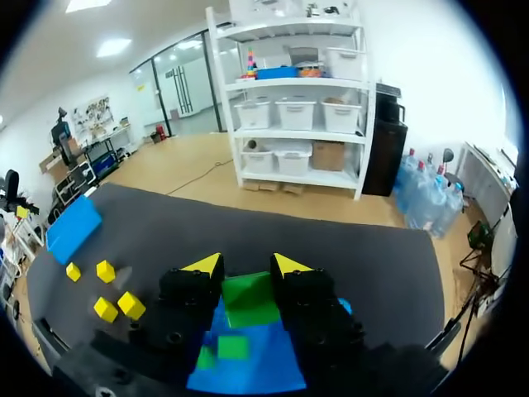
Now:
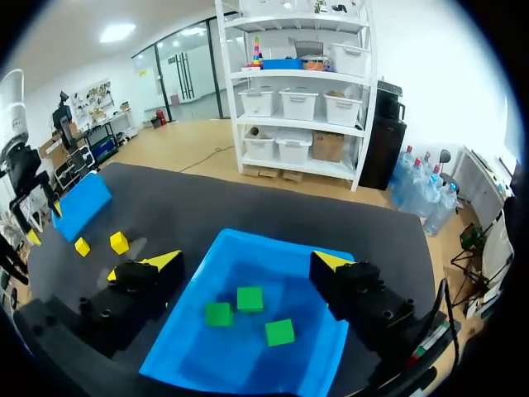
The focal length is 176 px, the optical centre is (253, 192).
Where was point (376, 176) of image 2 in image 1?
[379, 183]
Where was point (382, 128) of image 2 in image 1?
[383, 132]
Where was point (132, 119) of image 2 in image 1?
[132, 134]
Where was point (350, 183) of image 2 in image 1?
[353, 192]
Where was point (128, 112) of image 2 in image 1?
[128, 128]
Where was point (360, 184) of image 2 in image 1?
[364, 193]
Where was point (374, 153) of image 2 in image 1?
[376, 159]
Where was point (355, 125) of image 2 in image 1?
[356, 131]
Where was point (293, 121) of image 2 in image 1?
[292, 132]
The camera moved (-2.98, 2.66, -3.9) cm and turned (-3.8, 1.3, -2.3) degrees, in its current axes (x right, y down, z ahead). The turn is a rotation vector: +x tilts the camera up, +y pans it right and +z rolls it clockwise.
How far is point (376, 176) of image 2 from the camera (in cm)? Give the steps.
In image 1: (379, 183)
Lens distortion: too large to triangulate
Depth by eye ≈ 126.9 cm
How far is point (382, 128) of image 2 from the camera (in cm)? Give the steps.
In image 1: (383, 132)
Lens distortion: too large to triangulate
Depth by eye ≈ 101.8 cm
